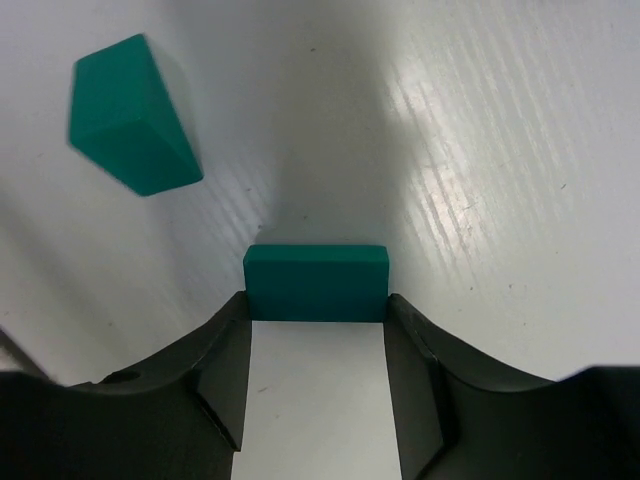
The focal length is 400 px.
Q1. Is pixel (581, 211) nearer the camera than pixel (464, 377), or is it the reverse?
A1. pixel (464, 377)

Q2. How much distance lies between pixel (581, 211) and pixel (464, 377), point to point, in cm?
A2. 9.8

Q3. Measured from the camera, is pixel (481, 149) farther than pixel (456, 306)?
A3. No

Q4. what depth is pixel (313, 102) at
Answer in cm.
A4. 12.6

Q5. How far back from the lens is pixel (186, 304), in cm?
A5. 15.8

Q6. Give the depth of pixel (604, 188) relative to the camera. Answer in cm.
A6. 13.4

